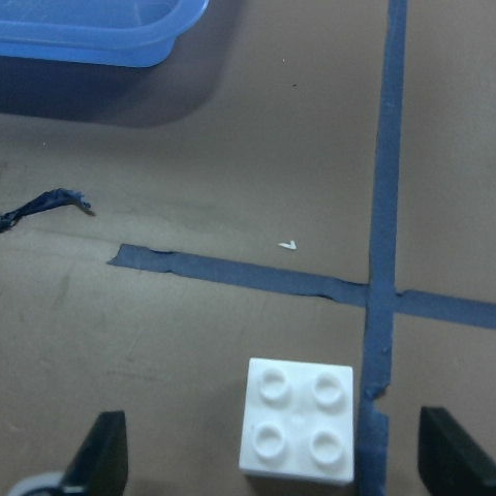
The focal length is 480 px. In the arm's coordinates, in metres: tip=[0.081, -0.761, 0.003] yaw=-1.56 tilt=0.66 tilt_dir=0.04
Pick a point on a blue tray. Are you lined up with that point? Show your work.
Blue tray: pixel (132, 33)
Going straight down, the gripper lands at: (270, 422)
Gap right in the picture ≈ -0.053 m
Gap up in the picture ≈ 0.155 m
Picture right, in the arm's axes = (cos(yaw), sin(yaw)) = (cos(-1.56), sin(-1.56)) = (0.011, -1.000)
Picture up, in the arm's axes = (-sin(yaw), cos(yaw)) = (1.000, 0.011)
Move = gap right * picture right + gap up * picture up = -0.053 * (0.011, -1.000) + 0.155 * (1.000, 0.011) = (0.154, 0.055) m
Target = tip + move = (0.081, -0.761) + (0.154, 0.055) = (0.235, -0.706) m
Distance to move = sqrt(0.154^2 + 0.055^2) = 0.164 m
Lined up (within 0.02 m)? 0.164 >= 0.02, so no
